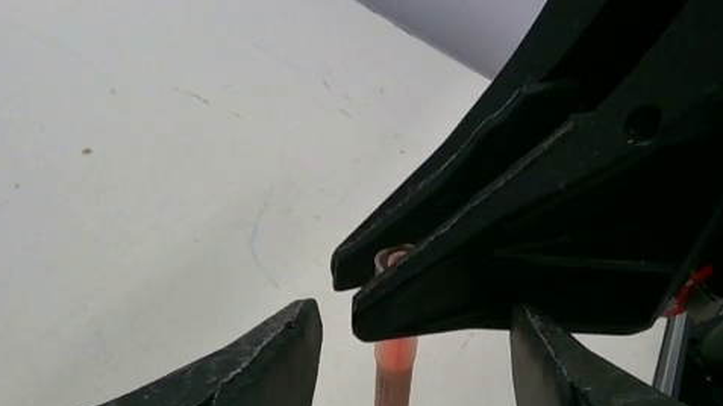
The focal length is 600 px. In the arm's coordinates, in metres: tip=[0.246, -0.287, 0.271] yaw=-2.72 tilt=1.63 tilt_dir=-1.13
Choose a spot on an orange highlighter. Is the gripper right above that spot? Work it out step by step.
Orange highlighter: pixel (393, 355)
Spot straight below the gripper: (413, 314)
Error right in the image ≈ 0.001 m
Error up in the image ≈ 0.002 m
Image right, in the arm's axes = (cos(yaw), sin(yaw)) = (cos(-2.72), sin(-2.72)) = (-0.912, -0.409)
Image up, in the arm's axes = (-sin(yaw), cos(yaw)) = (0.409, -0.912)
Move = error right × image right + error up × image up = 0.001 × (-0.912, -0.409) + 0.002 × (0.409, -0.912) = (0.000, -0.002) m
Target = tip + move = (0.246, -0.287) + (0.000, -0.002) = (0.246, -0.289) m
Length of the move = √(0.000² + (-0.002)²) = 0.002 m
Lined up (within 0.02 m)? 0.002 < 0.02, so yes
